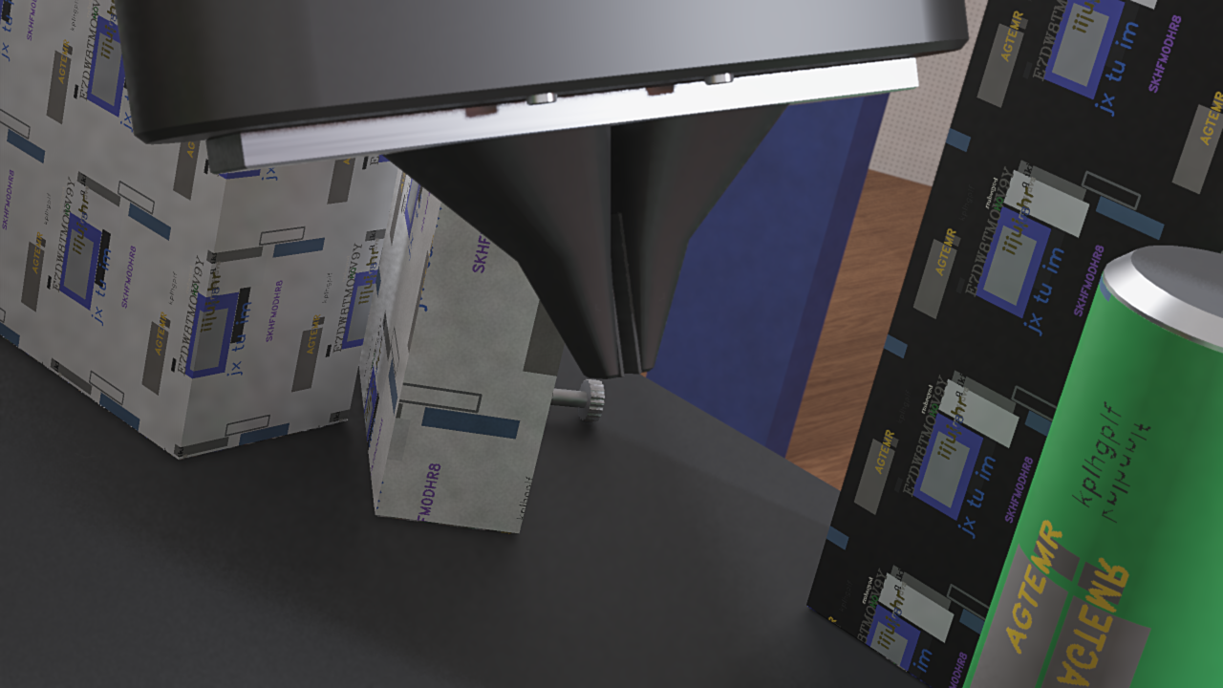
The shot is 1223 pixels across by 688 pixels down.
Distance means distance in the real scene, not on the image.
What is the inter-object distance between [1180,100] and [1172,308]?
0.076 m

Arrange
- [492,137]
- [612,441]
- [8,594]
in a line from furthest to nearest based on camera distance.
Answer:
[612,441], [8,594], [492,137]

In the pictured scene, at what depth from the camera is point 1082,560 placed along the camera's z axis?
1.355ft

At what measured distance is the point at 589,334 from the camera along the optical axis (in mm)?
362

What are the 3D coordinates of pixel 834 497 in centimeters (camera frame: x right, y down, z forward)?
(6.4, 4.4, 60.9)

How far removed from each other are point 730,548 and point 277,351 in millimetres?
129

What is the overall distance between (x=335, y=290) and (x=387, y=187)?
0.030 metres

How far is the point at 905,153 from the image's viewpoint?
3.379 metres

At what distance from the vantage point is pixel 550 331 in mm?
521

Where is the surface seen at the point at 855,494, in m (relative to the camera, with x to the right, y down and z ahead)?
(0.060, 0.037, 0.528)

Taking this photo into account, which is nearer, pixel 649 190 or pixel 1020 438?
pixel 649 190

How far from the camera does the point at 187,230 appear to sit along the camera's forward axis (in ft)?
1.713

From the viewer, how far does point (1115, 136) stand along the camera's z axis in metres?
0.466

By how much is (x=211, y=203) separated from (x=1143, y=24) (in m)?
0.220

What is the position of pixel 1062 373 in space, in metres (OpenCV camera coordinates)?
(0.102, 0.007, 0.483)

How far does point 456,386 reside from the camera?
1.718 ft

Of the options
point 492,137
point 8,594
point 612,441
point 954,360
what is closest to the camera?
point 492,137

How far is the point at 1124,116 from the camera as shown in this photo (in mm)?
464

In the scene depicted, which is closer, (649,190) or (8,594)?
(649,190)

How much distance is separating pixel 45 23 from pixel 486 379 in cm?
14.8

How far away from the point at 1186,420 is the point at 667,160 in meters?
0.113

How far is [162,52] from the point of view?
0.320 meters
